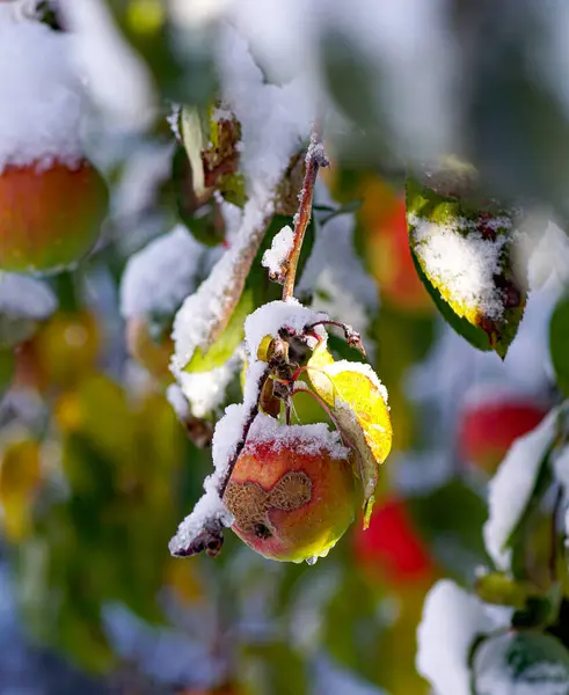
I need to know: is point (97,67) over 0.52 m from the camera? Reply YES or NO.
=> YES
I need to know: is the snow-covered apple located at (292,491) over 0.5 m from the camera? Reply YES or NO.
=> YES
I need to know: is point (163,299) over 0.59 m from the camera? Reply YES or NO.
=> YES
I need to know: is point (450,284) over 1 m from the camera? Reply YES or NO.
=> NO
